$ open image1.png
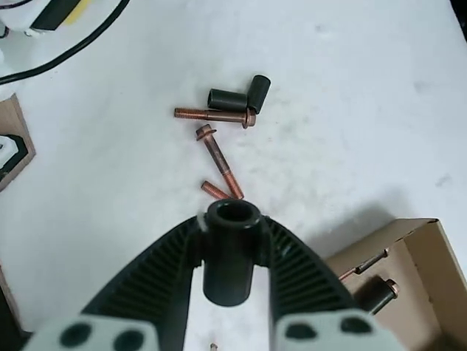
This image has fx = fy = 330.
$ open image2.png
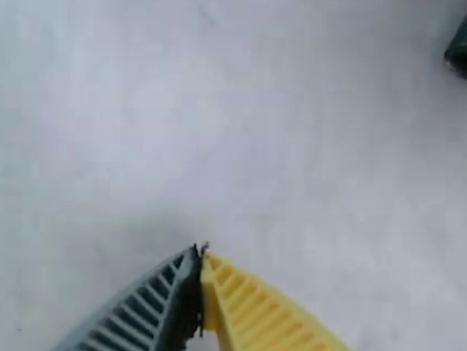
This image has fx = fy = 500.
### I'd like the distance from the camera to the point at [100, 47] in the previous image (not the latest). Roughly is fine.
11in

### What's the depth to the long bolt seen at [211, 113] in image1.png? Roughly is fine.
12in

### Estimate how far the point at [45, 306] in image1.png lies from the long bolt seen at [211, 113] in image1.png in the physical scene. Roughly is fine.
8in

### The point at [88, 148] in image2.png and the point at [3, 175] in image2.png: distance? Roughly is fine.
1in

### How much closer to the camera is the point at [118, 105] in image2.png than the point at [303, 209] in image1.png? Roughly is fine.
7in

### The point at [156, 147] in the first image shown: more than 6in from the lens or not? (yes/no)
yes

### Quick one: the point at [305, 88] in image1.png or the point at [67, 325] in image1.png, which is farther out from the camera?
the point at [305, 88] in image1.png

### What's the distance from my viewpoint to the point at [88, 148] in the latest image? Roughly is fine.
6in

